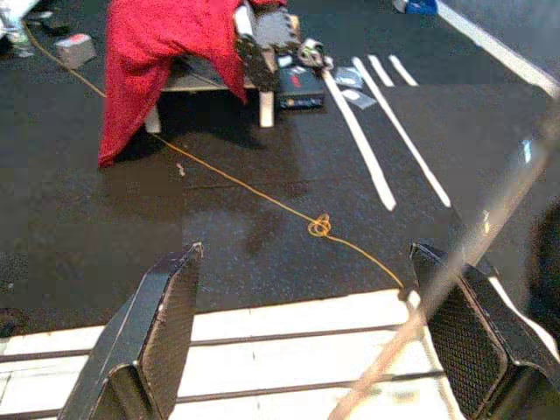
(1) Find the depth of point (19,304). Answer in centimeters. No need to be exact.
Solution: 89 cm
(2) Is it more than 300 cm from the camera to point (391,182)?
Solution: No
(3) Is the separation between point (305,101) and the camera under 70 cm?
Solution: No
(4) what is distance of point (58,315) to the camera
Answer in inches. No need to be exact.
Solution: 35 in
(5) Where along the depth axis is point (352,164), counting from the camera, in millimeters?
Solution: 1329 mm
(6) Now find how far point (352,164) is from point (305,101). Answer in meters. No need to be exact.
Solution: 0.41 m
